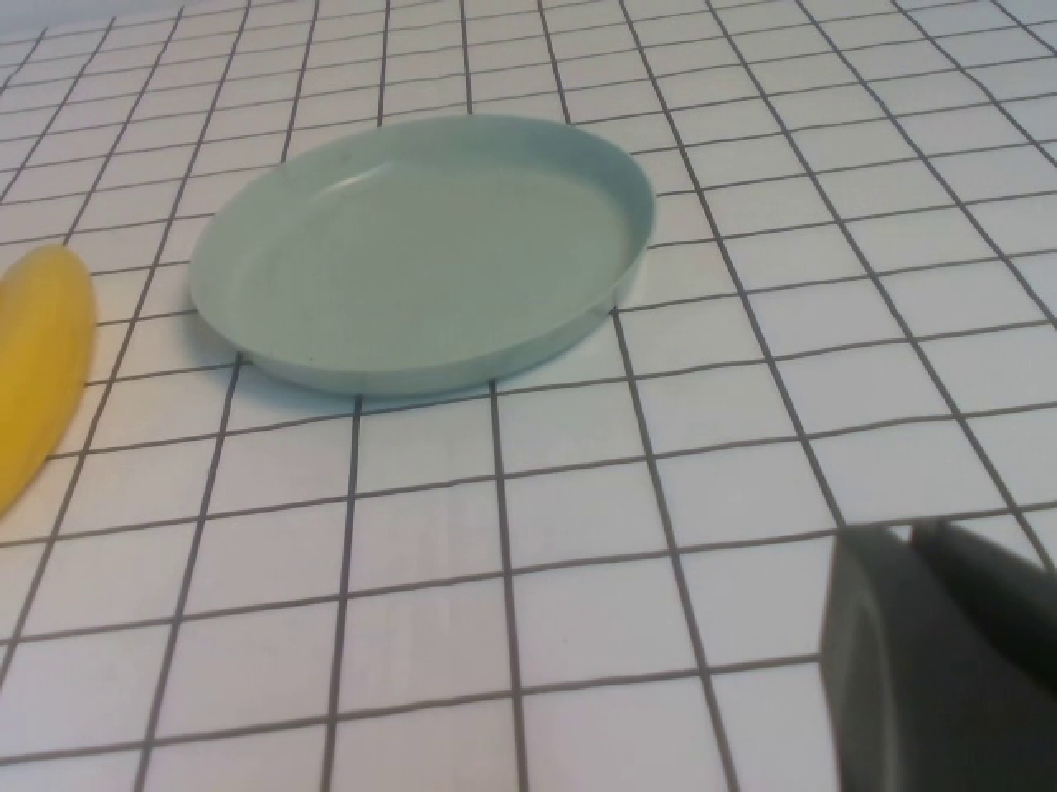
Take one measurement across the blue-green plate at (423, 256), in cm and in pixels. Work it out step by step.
Actual size ≈ 18.3 cm
Edge pixels: (191, 293), (653, 221)
Size in the image = √((653 - 191)² + (293 - 221)²) = 468 px
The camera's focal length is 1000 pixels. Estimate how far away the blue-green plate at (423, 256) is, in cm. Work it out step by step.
Distance = focal length · actual size / size in the image = 1000 · 18.3 / 468 = 39.1 cm
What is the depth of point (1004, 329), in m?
0.350
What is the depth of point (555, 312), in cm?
37.9
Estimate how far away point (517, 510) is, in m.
0.312
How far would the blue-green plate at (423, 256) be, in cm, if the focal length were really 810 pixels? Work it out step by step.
Distance = focal length · actual size / size in the image = 810 · 18.3 / 468 = 31.7 cm
